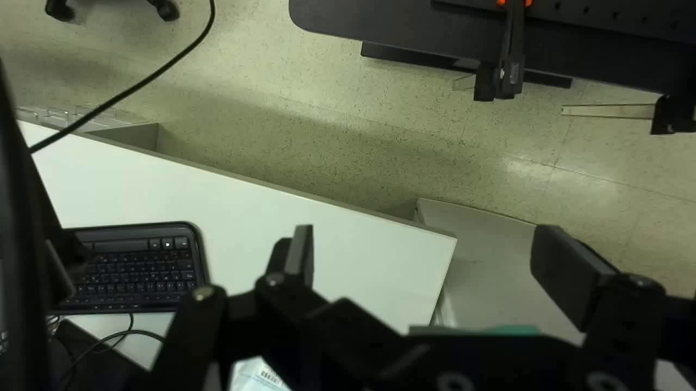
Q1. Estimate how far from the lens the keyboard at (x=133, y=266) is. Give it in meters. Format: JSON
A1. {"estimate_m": 0.718}

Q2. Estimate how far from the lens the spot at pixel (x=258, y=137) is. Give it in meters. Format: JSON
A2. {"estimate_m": 1.475}

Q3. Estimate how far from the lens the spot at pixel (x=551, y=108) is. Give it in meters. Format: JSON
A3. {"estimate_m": 1.335}

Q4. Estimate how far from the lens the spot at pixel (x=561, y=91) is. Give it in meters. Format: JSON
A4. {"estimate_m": 1.320}

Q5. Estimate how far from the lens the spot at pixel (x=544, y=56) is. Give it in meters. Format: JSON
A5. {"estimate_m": 0.390}

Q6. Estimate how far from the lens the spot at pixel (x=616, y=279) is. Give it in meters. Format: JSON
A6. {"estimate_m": 0.118}

